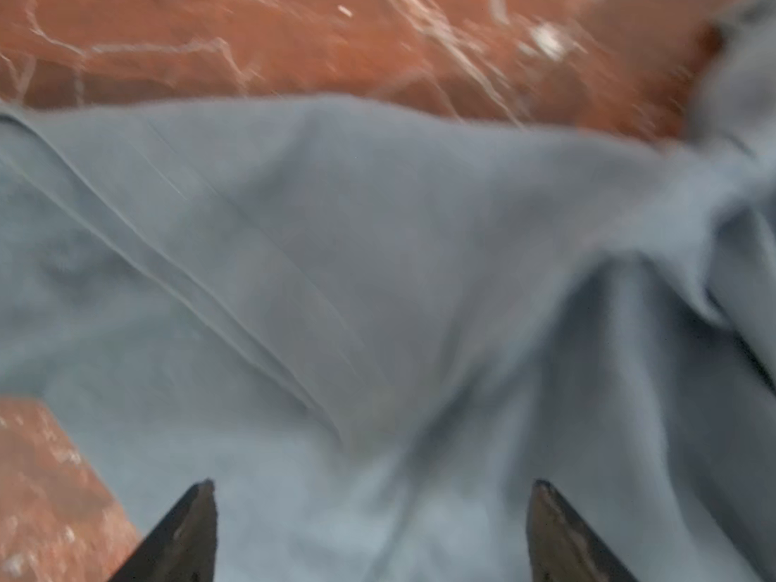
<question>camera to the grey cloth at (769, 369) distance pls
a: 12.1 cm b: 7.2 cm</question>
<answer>a</answer>
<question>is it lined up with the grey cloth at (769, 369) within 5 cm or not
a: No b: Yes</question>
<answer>a</answer>
